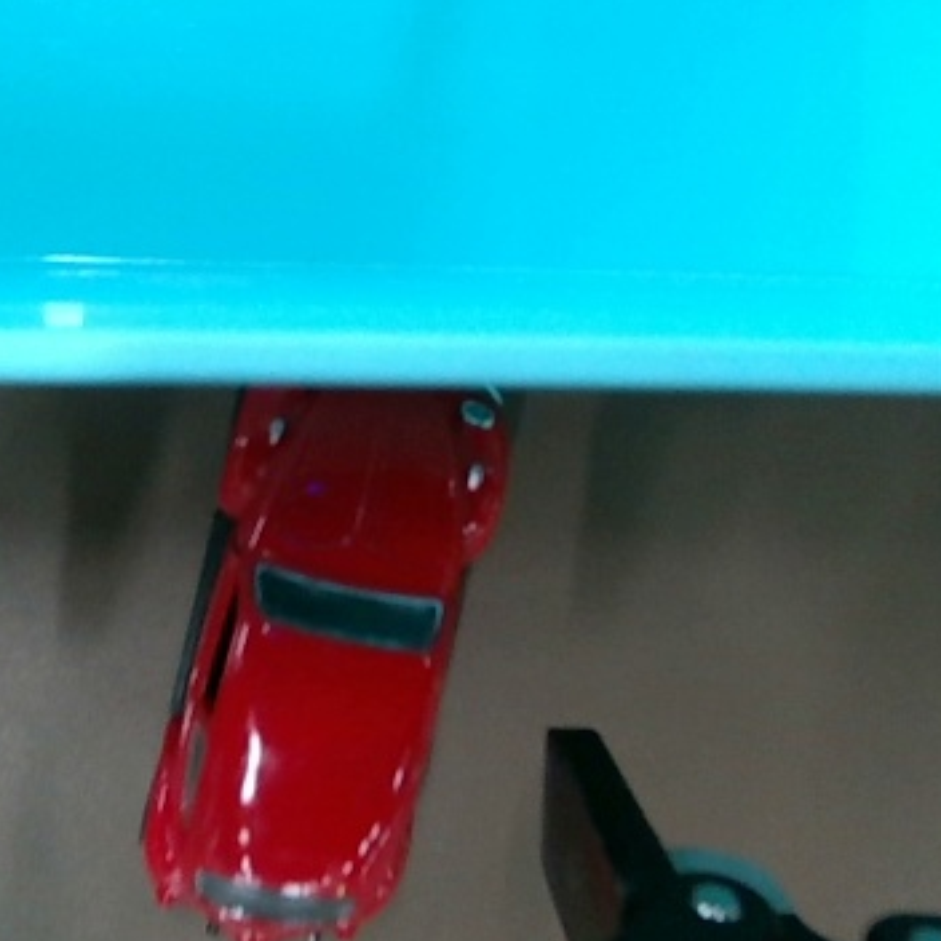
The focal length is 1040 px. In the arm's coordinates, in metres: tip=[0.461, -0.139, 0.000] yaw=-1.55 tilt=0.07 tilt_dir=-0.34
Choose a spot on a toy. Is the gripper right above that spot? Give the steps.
Toy: pixel (319, 691)
Going straight down, the gripper lands at: (252, 749)
Gap right in the image ≈ 0.010 m
Gap up in the image ≈ 0.017 m
Image right, in the arm's axes = (cos(yaw), sin(yaw)) = (cos(-1.55), sin(-1.55)) = (0.021, -1.000)
Image up, in the arm's axes = (-sin(yaw), cos(yaw)) = (1.000, 0.021)
Move = gap right × image right + gap up × image up = 0.010 × (0.021, -1.000) + 0.017 × (1.000, 0.021) = (0.017, -0.010) m
New position = tip + move = (0.461, -0.139) + (0.017, -0.010) = (0.478, -0.149) m
Distance to move = √(0.017² + (-0.010)²) = 0.01972 m
Lined up (within 0.02 m)? 0.01972 < 0.02, so yes
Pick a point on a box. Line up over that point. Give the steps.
Box: pixel (314, 49)
Going straight down, the gripper lands at: (252, 749)
Gap right in the image ≈ 0.012 m
Gap up in the image ≈ 0.113 m
Image right, in the arm's axes = (cos(yaw), sin(yaw)) = (cos(-1.55), sin(-1.55)) = (0.021, -1.000)
Image up, in the arm's axes = (-sin(yaw), cos(yaw)) = (1.000, 0.021)
Move = gap right × image right + gap up × image up = 0.012 × (0.021, -1.000) + 0.113 × (1.000, 0.021) = (0.113, -0.010) m
New position = tip + move = (0.461, -0.139) + (0.113, -0.010) = (0.574, -0.149) m
Distance to move = √(0.113² + (-0.010)²) = 0.113 m
Already lined up (within 0.02 m)? 0.113 ≥ 0.02, so no
